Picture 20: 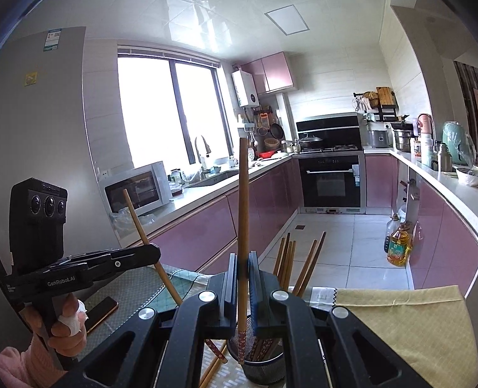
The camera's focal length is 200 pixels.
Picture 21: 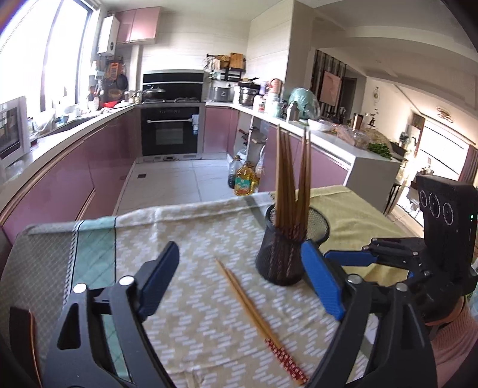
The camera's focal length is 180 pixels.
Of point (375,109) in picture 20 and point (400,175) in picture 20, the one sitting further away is point (375,109) in picture 20.
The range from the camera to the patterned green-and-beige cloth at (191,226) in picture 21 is 1 foot.
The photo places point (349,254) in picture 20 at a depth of 5 feet.
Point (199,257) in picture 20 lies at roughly 3 feet from the camera.
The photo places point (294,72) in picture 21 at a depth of 5 feet.
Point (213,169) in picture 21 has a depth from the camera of 7 feet.
